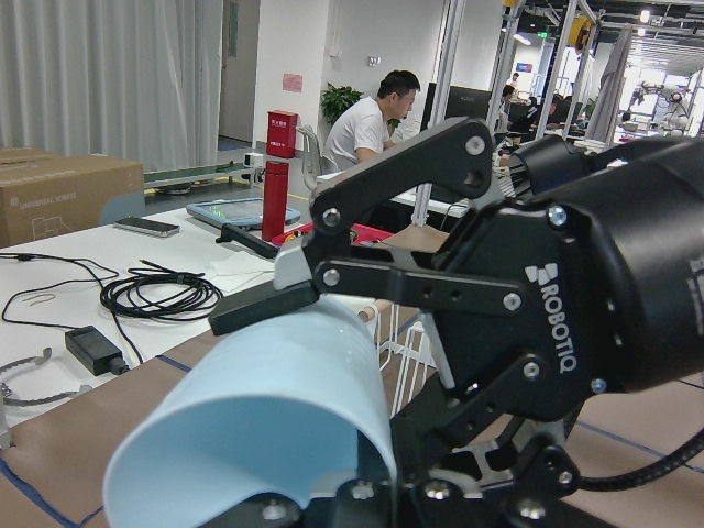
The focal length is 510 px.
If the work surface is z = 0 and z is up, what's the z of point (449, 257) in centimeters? 37.0 cm
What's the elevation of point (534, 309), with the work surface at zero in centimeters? 35.9 cm
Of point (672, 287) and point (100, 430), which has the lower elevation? point (100, 430)
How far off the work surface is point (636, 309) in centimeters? 37.2 cm
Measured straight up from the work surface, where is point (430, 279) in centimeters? 36.7 cm
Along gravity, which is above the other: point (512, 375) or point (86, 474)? point (512, 375)
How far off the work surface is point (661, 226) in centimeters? 39.4 cm
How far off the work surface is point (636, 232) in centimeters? 39.1 cm
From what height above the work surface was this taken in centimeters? 43.0 cm
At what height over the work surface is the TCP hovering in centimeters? 31.6 cm
